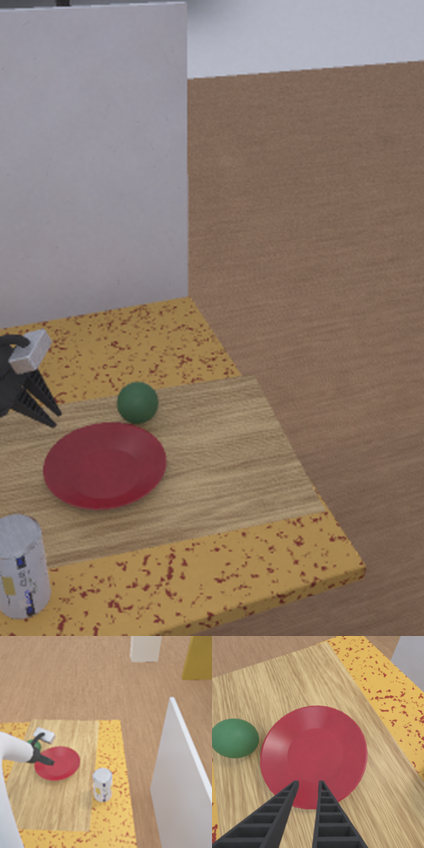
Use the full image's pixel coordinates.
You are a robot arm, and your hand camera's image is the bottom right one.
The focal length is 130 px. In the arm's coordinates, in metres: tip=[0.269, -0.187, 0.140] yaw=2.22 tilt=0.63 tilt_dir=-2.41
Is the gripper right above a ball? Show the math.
Ball: at (234, 738)
Spot straight below the gripper: (320, 787)
Gap right in the image ≈ -0.128 m
Gap up in the image ≈ 0.070 m
Image right, in the arm's axes = (cos(yaw), sin(yaw)) = (cos(2.22), sin(2.22)) = (-0.605, 0.797)
Image up, in the arm's axes = (-sin(yaw), cos(yaw)) = (-0.797, -0.605)
Move = gap right × image right + gap up × image up = -0.128 × (-0.605, 0.797) + 0.070 × (-0.797, -0.605) = (0.022, -0.144) m
New position = tip + move = (0.269, -0.187) + (0.022, -0.144) = (0.291, -0.331) m
Distance to move = √(0.022² + (-0.144)²) = 0.146 m
Lined up (within 0.02 m)? 0.146 ≥ 0.02, so no
